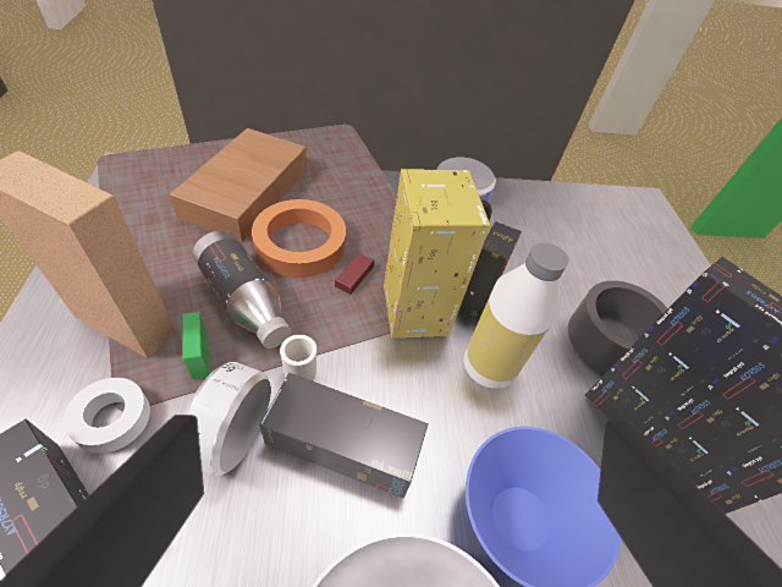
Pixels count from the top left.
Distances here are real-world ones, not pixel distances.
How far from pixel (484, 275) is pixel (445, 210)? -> 4.6 inches
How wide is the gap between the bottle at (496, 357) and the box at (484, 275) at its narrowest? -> 1.0 inches
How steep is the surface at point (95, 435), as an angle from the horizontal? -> 0 deg
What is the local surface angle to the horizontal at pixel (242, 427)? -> 90 deg
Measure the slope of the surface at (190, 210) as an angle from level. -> 90 deg
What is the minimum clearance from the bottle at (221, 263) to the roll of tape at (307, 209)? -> 0.6 inches
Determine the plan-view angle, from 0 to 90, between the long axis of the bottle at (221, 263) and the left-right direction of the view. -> 52 deg
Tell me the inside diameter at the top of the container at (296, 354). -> 1.0 inches
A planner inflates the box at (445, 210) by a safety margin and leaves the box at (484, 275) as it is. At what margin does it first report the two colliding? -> 0.7 inches
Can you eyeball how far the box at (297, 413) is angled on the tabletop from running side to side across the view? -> 19 deg
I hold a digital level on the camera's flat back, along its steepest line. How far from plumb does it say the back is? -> 50 deg
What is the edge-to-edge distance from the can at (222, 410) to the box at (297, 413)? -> 0.4 inches
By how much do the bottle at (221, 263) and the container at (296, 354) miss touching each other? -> 0.7 inches
